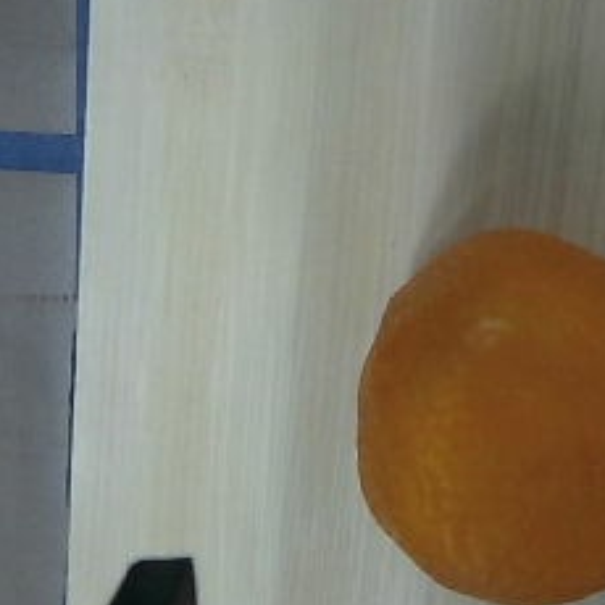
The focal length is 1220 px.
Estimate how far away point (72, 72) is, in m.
0.301
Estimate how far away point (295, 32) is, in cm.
28.3
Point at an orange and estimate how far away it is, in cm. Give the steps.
Position in the image: (530, 387)
Opposite edges: (465, 593), (596, 255)
Apparent size = sqrt((596 - 465)^2 + (593 - 255)^2) = 362 px
Physical size ≈ 7.1 cm
Distance = focal length * physical size / apparent size = 1220 * 7.1 / 362 = 23.9 cm
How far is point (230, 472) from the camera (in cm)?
30.3
